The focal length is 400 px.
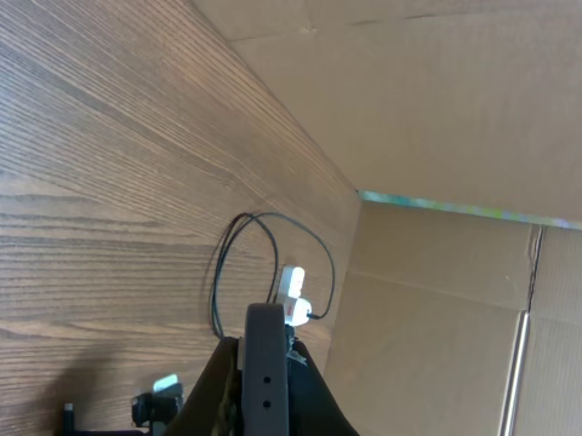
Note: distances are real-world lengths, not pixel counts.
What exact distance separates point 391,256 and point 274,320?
1042 mm

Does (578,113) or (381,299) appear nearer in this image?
(578,113)

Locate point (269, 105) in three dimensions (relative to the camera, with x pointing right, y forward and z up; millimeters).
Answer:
(-35, 638, 182)

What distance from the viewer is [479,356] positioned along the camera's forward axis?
949mm

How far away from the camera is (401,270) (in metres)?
1.067

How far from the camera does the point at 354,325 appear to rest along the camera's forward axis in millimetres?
1081

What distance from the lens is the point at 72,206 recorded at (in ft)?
1.159

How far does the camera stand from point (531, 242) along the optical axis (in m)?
0.963

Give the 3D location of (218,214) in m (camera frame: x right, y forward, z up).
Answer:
(-0.103, 0.559, 0.004)

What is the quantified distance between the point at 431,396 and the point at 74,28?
3.347 ft

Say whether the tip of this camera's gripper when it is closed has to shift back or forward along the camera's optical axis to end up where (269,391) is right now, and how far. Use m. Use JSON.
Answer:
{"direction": "back", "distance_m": 0.020}

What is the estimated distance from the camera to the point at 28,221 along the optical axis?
0.318 m

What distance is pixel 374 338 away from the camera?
1052 mm

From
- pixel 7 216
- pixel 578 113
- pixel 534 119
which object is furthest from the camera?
pixel 534 119

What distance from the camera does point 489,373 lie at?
0.933m

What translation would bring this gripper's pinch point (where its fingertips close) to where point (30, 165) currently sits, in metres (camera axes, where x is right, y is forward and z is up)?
(-0.210, 0.219, 0.078)

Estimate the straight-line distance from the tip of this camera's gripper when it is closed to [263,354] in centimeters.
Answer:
1.5

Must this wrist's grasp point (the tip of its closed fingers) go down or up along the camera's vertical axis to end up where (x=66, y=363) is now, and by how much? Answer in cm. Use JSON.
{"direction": "down", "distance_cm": 10.9}

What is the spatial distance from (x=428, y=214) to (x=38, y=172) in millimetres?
952

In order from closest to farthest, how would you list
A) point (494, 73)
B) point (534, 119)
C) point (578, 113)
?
1. point (494, 73)
2. point (578, 113)
3. point (534, 119)

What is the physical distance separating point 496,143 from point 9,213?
0.627 metres

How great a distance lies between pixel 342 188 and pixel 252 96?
1.493 feet

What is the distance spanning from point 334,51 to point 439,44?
0.402ft

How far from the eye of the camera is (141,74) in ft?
1.317

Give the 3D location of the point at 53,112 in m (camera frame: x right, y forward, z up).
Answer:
(-0.203, 0.325, 0.091)

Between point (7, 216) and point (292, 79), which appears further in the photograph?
point (292, 79)

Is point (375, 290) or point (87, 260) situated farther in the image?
point (375, 290)
